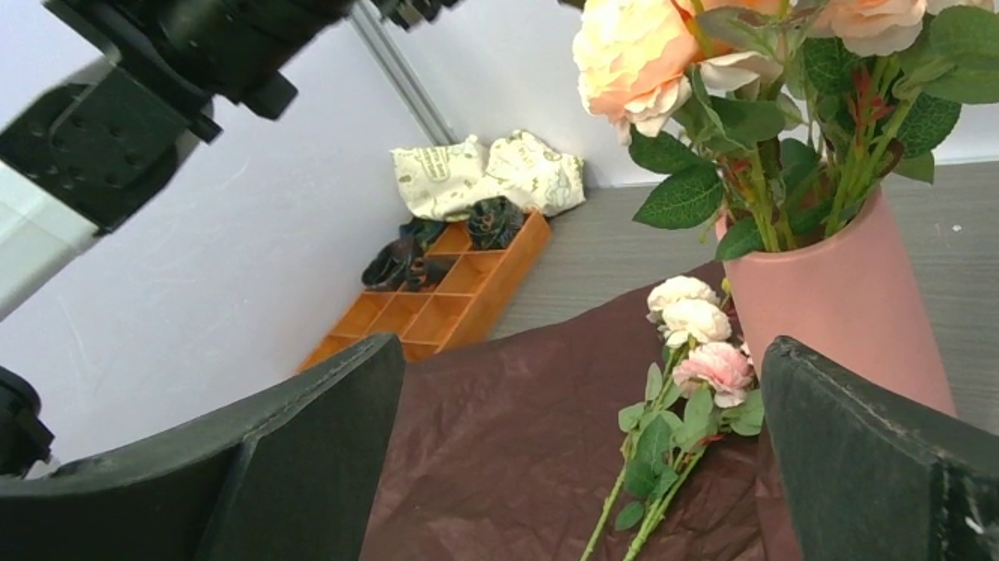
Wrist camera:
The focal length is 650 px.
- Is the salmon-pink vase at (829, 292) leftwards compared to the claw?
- No
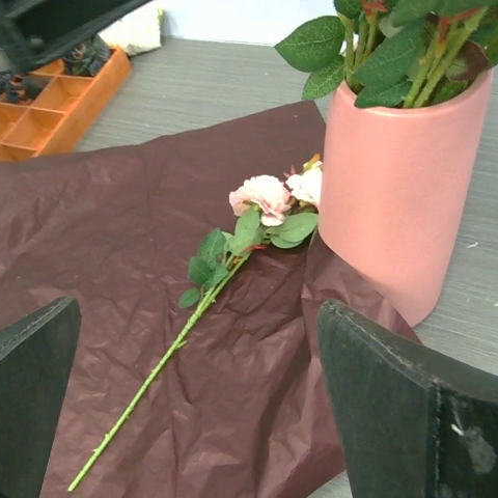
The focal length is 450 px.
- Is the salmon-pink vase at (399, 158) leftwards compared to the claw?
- No
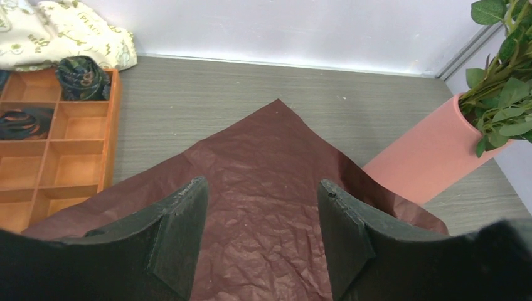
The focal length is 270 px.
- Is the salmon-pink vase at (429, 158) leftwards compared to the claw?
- No
